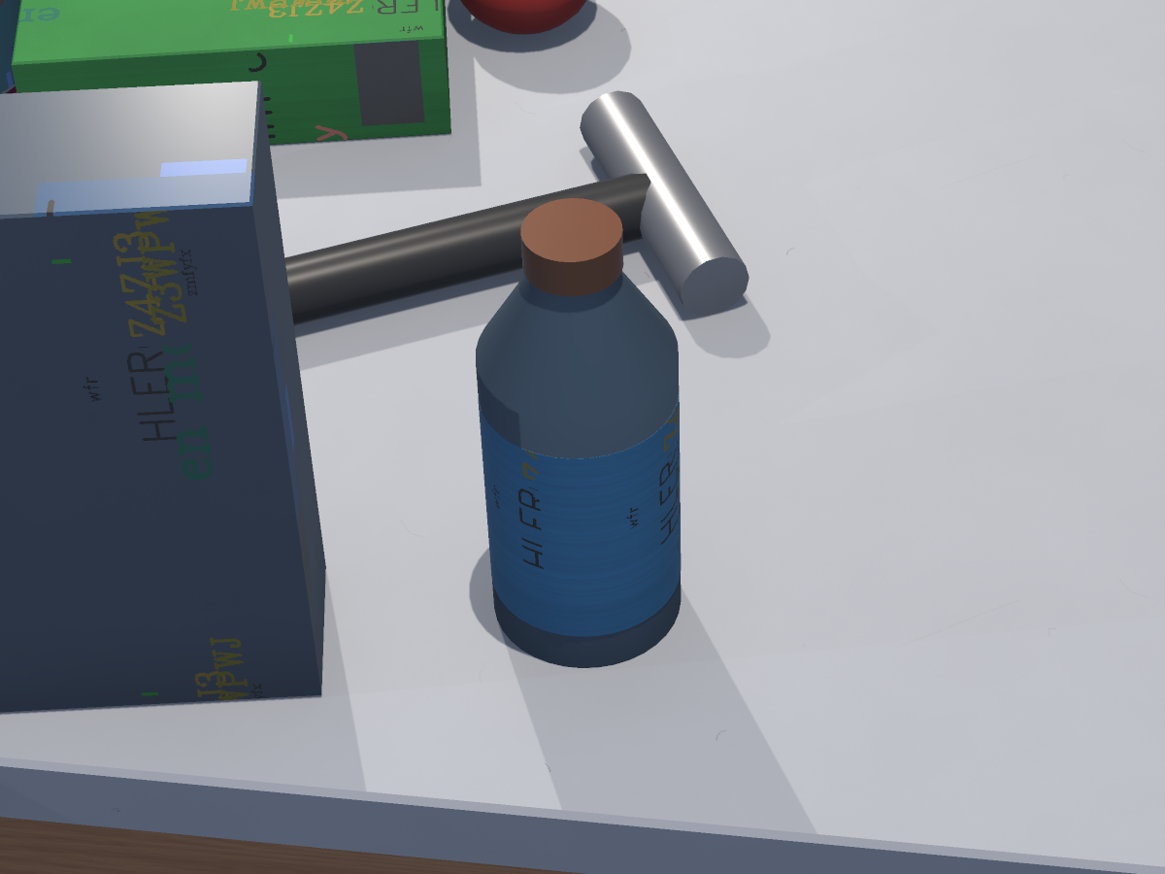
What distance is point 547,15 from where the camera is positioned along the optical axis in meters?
1.135

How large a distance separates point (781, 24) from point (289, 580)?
1.350 ft

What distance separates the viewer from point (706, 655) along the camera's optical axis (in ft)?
2.958

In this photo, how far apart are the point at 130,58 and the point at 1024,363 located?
14.30 inches

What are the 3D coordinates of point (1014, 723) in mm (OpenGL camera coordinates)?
(136, -90, -876)

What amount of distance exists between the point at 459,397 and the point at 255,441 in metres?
0.188

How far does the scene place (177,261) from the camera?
76.9cm

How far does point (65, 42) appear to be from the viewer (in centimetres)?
108.4

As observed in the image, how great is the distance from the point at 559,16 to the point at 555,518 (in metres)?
0.347

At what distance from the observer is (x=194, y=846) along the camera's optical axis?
1.706m

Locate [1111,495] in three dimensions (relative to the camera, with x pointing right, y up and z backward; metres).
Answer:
(0.181, -0.020, -0.950)

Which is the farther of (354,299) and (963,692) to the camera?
(354,299)

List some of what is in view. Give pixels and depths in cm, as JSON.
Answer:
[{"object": "bottle", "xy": [581, 448], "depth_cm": 83.3}]

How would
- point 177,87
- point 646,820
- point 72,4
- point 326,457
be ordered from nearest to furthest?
1. point 177,87
2. point 646,820
3. point 326,457
4. point 72,4

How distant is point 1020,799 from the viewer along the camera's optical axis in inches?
33.61

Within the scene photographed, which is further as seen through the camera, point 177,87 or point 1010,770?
point 1010,770

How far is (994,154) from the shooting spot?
42.96 inches

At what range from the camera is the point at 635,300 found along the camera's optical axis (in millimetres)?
831
